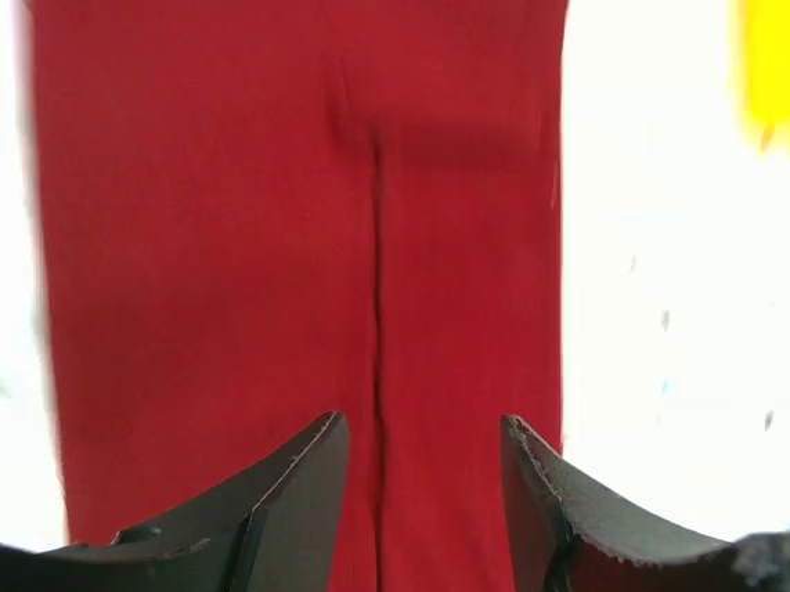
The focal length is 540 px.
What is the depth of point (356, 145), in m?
0.246
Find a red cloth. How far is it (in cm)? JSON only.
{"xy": [299, 194], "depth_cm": 23.7}
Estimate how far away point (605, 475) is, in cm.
34.9
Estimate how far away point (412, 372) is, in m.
0.271
